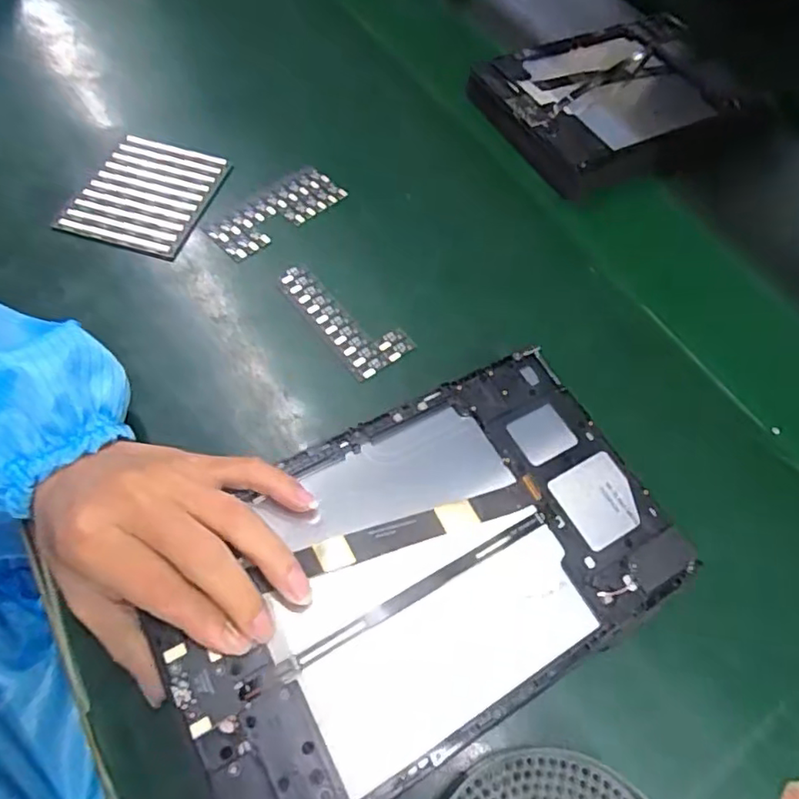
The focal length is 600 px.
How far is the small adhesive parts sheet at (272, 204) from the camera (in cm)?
43.4
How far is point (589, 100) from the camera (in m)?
0.51
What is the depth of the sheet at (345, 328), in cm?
38.9
